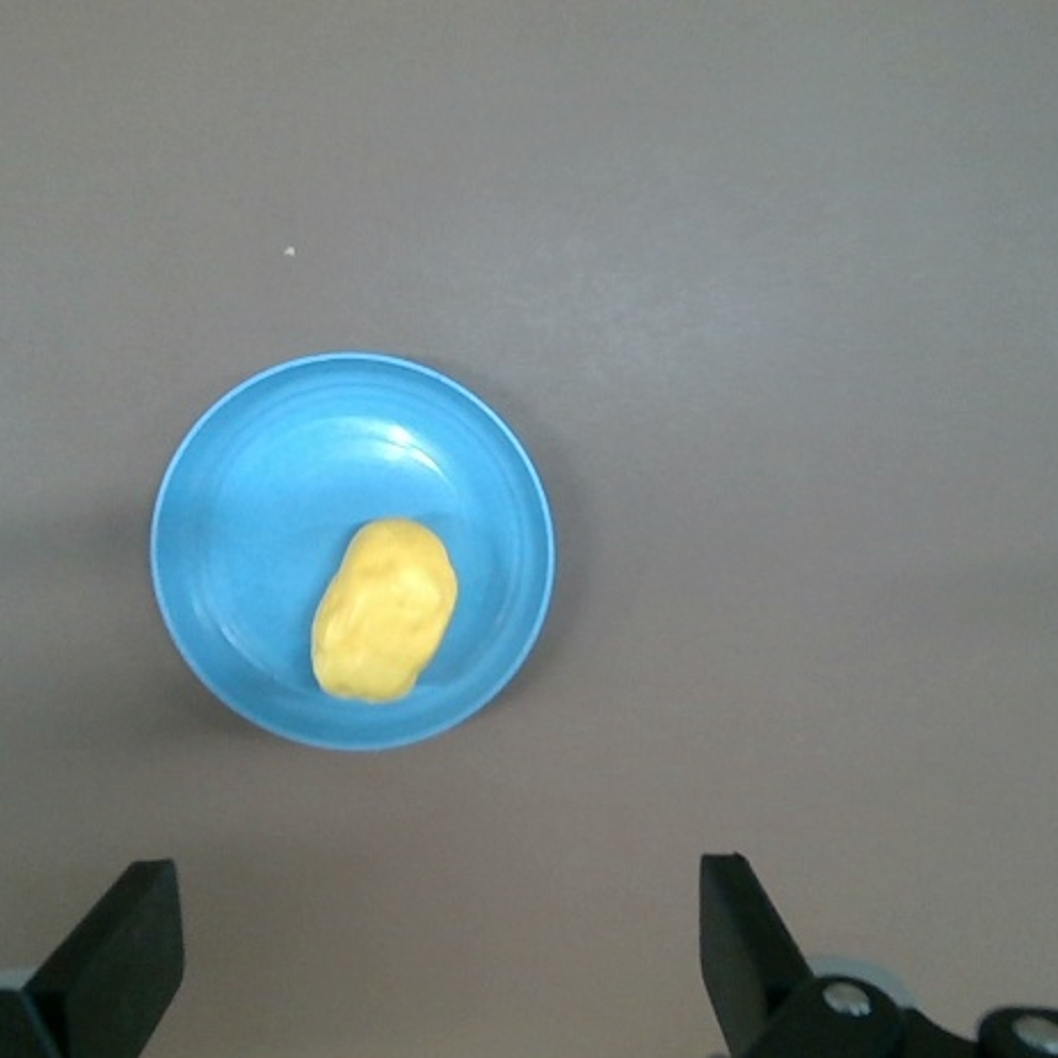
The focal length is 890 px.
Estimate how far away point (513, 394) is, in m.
0.442
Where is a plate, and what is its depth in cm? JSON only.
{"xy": [327, 444], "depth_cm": 43.9}
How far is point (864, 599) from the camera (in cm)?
46.7
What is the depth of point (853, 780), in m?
0.484
